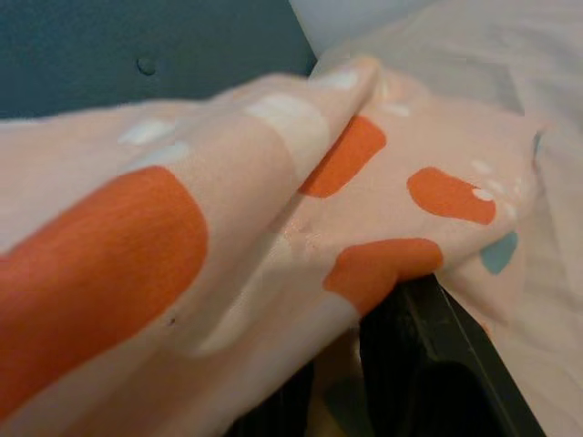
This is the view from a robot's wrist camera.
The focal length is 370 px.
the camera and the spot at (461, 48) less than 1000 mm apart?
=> Yes
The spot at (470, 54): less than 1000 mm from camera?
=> Yes
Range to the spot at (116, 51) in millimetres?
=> 417
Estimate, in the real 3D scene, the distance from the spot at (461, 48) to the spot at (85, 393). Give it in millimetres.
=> 666
